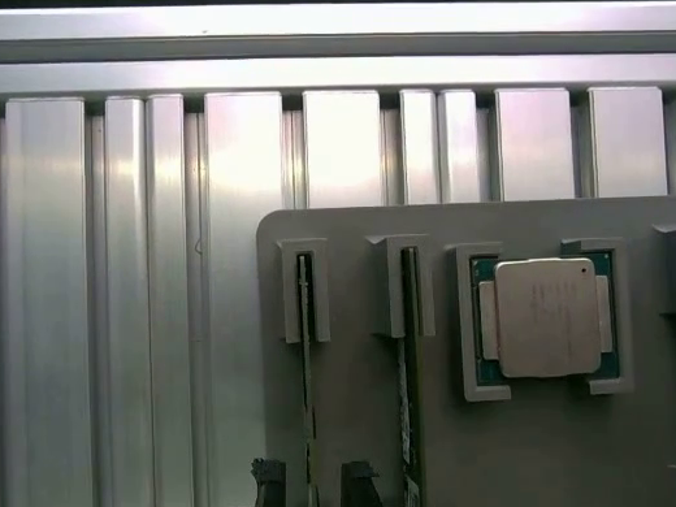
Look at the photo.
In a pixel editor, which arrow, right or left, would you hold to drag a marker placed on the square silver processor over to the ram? left
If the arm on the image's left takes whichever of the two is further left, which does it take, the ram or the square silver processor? the ram
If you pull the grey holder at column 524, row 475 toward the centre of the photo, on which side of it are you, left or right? left
